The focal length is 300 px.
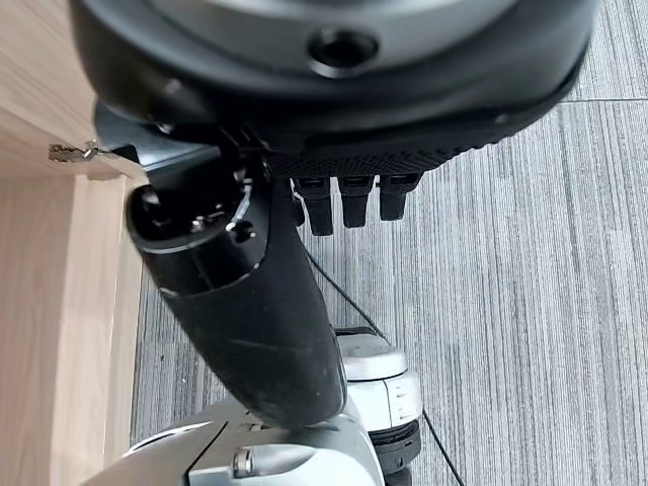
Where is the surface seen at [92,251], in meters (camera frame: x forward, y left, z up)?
(0.563, 0.427, 0.004)

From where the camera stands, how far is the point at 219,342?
0.236 feet

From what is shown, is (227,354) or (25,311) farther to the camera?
(25,311)

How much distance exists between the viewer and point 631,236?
527 millimetres

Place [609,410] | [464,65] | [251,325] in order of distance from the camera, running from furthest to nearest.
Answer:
[609,410]
[251,325]
[464,65]

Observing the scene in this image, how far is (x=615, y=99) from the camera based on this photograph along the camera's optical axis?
0.56 m

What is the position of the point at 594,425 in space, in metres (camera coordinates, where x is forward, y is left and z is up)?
(0.498, -0.446, -0.284)

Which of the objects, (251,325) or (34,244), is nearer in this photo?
(251,325)

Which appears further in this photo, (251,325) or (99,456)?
(99,456)

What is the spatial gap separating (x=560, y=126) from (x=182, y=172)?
72.6 cm

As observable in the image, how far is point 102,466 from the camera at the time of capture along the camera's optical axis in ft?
1.72

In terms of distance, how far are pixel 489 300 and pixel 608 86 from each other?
0.47 metres

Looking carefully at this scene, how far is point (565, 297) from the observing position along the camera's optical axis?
20.83 inches

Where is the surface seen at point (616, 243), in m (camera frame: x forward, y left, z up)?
(0.529, -0.508, 0.018)

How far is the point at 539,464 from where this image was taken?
50.2 cm

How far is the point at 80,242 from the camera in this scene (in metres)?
0.57

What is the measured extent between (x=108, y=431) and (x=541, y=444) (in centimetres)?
73.6

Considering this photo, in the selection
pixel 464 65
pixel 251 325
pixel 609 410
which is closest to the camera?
pixel 464 65

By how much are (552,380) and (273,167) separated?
0.64 meters

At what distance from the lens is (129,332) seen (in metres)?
0.58

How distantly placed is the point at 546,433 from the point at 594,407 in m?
0.09

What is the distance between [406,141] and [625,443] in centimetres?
72.5

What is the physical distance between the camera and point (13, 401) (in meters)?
0.55
